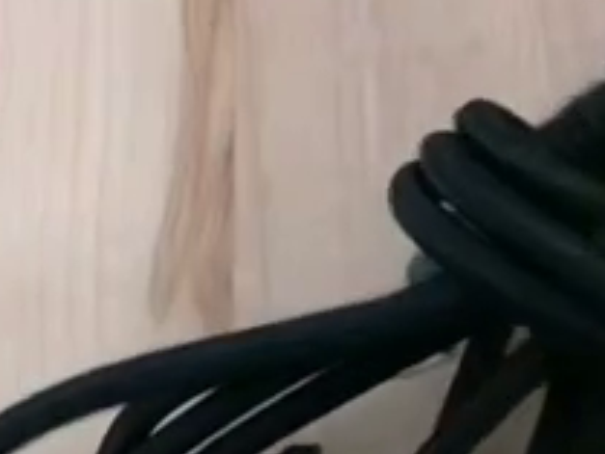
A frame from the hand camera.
Report the depth value at point <545, 93>. I need it in m. Format: JSON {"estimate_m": 0.126}
Does point <39, 79> lie farther from the camera than point <392, 125>? Format: JSON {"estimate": true}
Estimate, in the real 3D scene, the distance from point <392, 125> to point <39, 79>. I need it in m. Format: JSON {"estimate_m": 0.063}
Looking at this photo, what's the depth of point <250, 299>? I need it in m. Format: JSON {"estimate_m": 0.131}
distance from camera to point <10, 267>? I need it in m. Format: JSON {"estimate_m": 0.149}
Need depth of point <285, 221> from the camera. I need it in m. Format: JSON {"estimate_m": 0.134}
distance from point <285, 221> to point <273, 131>? I need it in m. Format: JSON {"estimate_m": 0.015}
